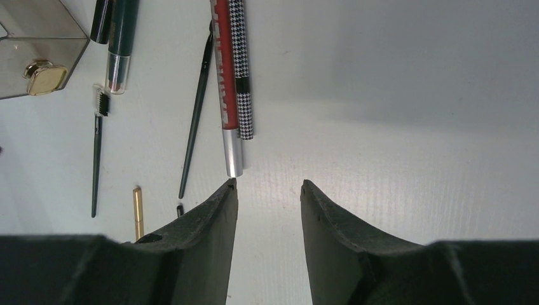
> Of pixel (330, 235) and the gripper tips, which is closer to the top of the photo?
the gripper tips
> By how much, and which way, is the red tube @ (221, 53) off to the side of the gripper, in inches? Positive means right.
-1.3
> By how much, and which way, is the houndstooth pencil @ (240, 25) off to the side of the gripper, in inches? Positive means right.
-0.7
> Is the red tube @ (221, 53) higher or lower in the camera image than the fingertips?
higher
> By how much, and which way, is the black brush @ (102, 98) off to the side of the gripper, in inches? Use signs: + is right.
-6.4
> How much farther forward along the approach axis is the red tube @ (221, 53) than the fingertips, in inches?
3.5
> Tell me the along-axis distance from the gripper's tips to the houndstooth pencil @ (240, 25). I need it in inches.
3.9
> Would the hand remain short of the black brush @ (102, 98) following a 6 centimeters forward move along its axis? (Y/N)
Y
